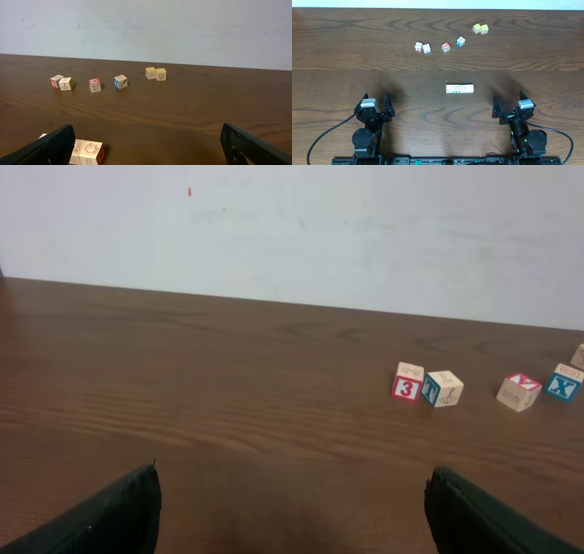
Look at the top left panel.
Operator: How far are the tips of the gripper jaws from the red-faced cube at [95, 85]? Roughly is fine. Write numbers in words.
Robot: Thirty-six centimetres
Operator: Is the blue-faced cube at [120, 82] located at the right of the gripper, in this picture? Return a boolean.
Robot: False
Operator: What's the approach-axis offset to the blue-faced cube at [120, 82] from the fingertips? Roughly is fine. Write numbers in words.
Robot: Thirty-two centimetres
